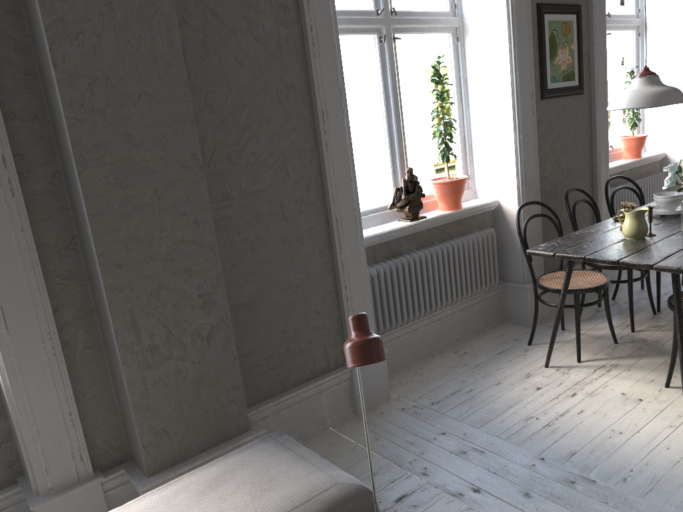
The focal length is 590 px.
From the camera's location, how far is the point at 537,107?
13.2ft

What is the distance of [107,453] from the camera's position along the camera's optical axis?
2429 millimetres

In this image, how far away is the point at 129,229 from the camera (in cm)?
219

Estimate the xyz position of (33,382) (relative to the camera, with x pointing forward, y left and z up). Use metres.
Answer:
(2.20, 1.24, -0.47)

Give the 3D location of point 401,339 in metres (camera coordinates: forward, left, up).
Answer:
(3.69, -0.21, -0.52)

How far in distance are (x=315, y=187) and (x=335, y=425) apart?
4.14 feet

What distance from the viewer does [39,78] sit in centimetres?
213

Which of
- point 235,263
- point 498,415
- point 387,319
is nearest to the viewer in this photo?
point 235,263

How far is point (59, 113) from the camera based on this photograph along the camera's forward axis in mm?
2054

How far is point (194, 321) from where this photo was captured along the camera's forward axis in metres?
2.40

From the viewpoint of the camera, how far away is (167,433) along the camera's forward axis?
7.79 feet

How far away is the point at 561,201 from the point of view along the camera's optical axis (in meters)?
4.32

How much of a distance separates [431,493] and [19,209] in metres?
1.96

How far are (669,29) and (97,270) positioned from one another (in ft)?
17.4

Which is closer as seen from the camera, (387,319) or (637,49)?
(387,319)

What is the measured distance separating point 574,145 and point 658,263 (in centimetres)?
171

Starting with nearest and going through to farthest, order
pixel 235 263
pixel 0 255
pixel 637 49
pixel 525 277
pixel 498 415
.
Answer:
pixel 0 255 < pixel 235 263 < pixel 498 415 < pixel 525 277 < pixel 637 49

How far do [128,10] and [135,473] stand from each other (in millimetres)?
1780

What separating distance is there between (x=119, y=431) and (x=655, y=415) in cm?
247

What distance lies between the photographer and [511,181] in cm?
399

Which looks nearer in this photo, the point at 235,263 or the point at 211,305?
the point at 211,305

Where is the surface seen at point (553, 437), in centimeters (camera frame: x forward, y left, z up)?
(280, -88, -86)

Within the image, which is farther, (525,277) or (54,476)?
(525,277)
